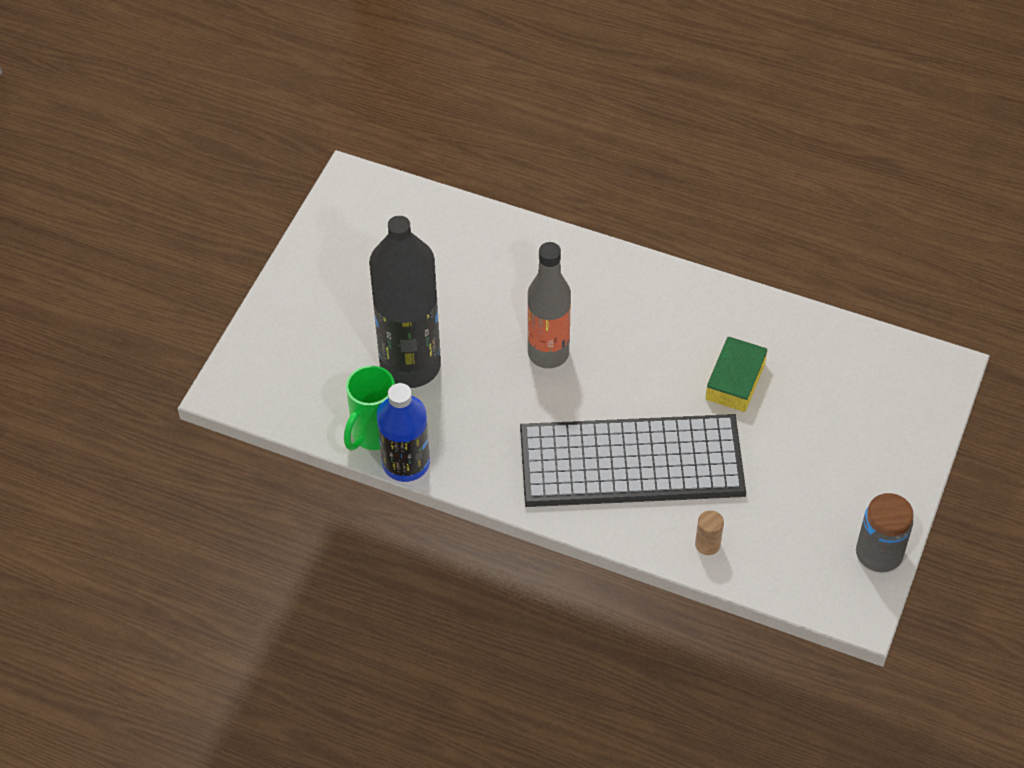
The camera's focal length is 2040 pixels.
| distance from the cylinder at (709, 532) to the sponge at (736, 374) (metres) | 0.28 |
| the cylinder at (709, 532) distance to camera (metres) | 2.67 |
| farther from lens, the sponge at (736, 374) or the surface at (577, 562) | surface at (577, 562) |
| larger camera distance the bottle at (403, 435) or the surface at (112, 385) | surface at (112, 385) |
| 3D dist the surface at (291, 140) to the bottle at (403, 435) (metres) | 1.57 |
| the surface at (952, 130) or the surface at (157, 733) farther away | surface at (952, 130) |
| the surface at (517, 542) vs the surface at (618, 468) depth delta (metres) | 0.80 |
